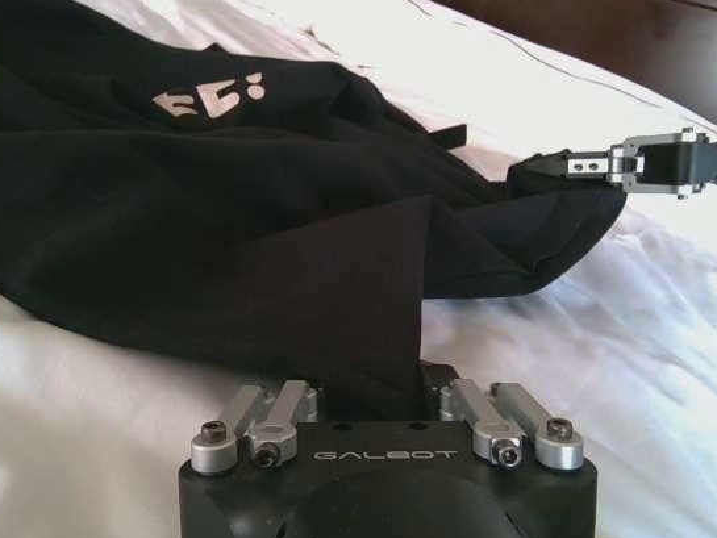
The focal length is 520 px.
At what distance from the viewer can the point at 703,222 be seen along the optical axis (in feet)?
2.035

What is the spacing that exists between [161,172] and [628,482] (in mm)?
252

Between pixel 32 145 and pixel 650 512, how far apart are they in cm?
30.1

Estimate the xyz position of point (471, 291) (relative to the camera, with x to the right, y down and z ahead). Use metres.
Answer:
(0.067, 0.013, 0.309)

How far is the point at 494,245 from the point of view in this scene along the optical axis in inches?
13.29

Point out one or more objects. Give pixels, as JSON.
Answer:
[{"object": "black fabric", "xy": [353, 291]}]

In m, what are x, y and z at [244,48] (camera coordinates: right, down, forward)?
(-0.150, -0.291, 0.669)

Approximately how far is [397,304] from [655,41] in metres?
1.615

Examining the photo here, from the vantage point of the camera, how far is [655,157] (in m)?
0.321

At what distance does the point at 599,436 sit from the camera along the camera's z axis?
0.251 m

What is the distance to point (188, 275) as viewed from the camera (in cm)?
22.5

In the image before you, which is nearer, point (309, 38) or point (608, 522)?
point (608, 522)

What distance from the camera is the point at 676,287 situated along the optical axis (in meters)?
0.437

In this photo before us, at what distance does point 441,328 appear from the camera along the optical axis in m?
0.282

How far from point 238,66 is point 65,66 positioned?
14.0cm

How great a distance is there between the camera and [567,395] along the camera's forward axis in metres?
0.270

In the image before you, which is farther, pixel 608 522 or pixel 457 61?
pixel 457 61

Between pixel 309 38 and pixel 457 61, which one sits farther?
pixel 309 38
